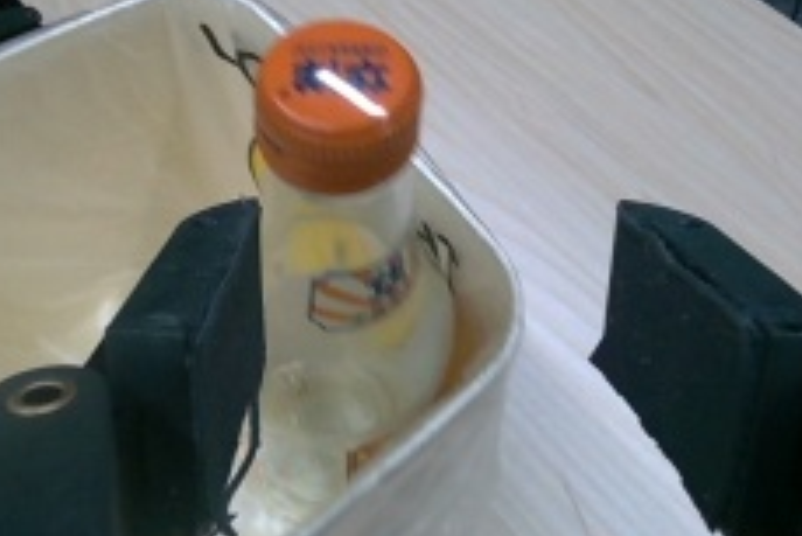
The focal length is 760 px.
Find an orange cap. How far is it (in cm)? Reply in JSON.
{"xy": [337, 92], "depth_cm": 13.1}
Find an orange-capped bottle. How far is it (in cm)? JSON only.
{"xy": [358, 303], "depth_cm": 15.4}
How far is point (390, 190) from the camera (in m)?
0.14
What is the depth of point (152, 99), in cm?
26.0
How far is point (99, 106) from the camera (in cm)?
24.8
